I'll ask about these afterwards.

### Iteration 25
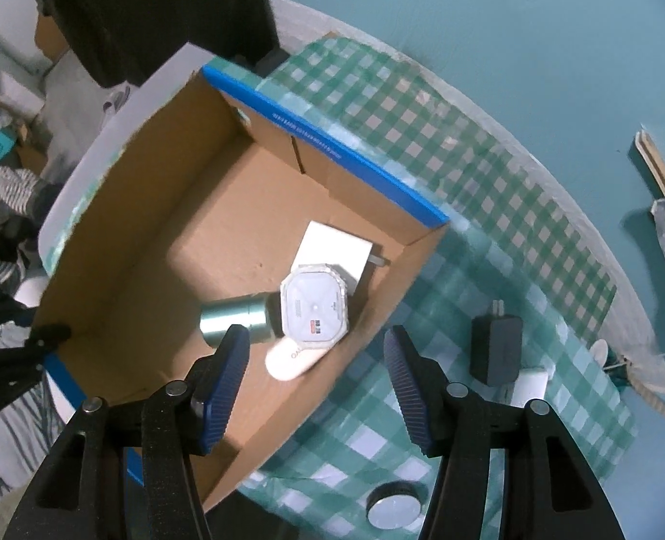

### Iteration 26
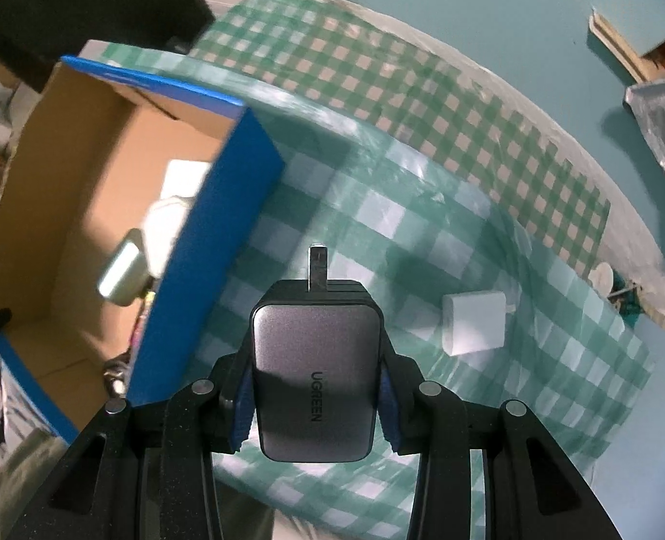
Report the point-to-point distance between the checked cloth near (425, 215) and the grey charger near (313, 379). 18.5 centimetres.
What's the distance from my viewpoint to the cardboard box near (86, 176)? 23.3 centimetres.
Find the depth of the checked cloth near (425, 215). 23.0 centimetres.
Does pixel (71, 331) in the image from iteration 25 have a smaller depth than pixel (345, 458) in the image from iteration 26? No.
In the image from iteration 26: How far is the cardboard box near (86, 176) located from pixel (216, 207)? 23.0 centimetres.
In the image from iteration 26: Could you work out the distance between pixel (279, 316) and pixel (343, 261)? 15.7 centimetres.
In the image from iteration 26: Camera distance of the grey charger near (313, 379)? 8.0 centimetres.
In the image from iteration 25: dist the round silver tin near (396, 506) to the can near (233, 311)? 25.5 centimetres.
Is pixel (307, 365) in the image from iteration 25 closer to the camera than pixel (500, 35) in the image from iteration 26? Yes.
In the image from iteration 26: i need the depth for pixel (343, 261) 23.4 centimetres.
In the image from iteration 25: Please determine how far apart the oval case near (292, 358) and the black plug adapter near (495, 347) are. 17.9 centimetres.
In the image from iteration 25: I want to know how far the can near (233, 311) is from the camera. 22.9 centimetres.
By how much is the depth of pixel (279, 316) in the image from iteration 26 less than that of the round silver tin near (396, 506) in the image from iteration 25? 14.7 centimetres.
